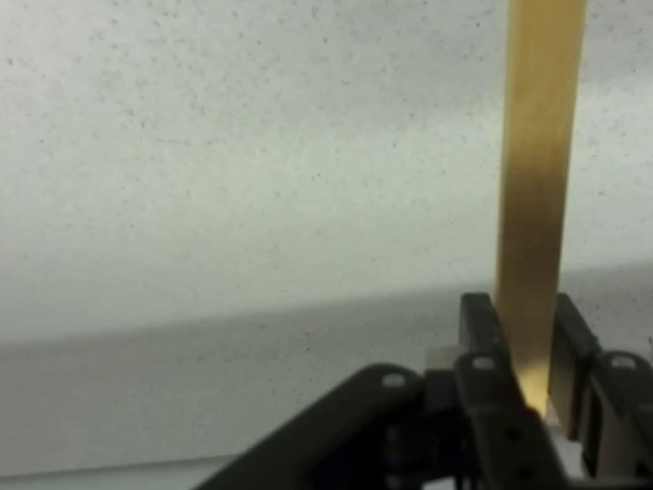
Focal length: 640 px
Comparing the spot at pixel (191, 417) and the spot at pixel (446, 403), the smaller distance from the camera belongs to the spot at pixel (446, 403).
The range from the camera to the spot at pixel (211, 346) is 0.559 meters.
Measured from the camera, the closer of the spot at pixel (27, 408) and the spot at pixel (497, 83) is the spot at pixel (497, 83).
